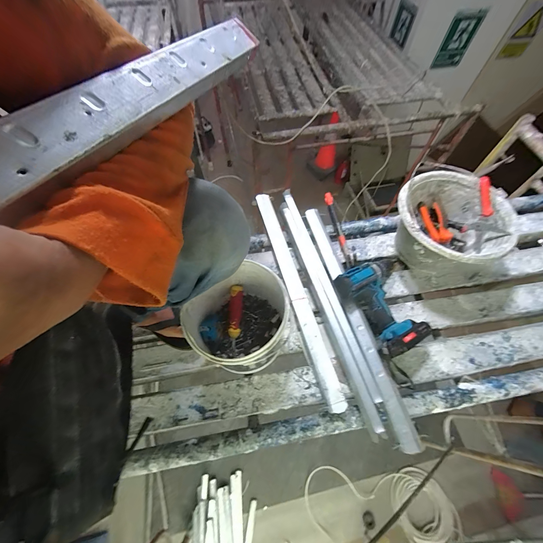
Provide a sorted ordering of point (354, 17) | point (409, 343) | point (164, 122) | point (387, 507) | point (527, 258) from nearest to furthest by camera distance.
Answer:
point (164, 122) < point (409, 343) < point (527, 258) < point (387, 507) < point (354, 17)

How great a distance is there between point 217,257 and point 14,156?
154 mm

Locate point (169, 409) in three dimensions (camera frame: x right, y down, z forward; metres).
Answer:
(-0.210, 0.283, 0.520)

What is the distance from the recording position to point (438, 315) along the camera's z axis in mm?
609

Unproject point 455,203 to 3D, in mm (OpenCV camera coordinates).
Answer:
(477, -177, 656)

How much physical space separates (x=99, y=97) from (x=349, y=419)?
59.9cm

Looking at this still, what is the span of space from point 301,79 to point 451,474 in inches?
110.22

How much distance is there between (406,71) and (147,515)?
3364 mm

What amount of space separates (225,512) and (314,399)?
1881mm

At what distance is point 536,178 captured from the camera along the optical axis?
955mm

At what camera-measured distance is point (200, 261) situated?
0.250 m

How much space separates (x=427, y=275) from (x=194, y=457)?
673 mm

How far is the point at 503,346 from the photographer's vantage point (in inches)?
22.74

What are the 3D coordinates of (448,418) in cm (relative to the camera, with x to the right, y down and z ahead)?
(115.6, 96.2, 166.0)

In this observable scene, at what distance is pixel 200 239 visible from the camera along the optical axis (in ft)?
0.785

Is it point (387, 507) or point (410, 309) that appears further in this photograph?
point (387, 507)

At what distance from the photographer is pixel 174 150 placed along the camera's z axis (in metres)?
0.217

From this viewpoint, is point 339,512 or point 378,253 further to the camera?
point 339,512

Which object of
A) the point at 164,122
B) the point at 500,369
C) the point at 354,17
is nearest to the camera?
the point at 164,122

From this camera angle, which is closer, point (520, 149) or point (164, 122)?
point (164, 122)

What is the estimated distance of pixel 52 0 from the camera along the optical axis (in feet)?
0.514

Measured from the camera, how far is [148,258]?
0.171 m

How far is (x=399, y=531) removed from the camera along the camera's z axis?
64.28 inches
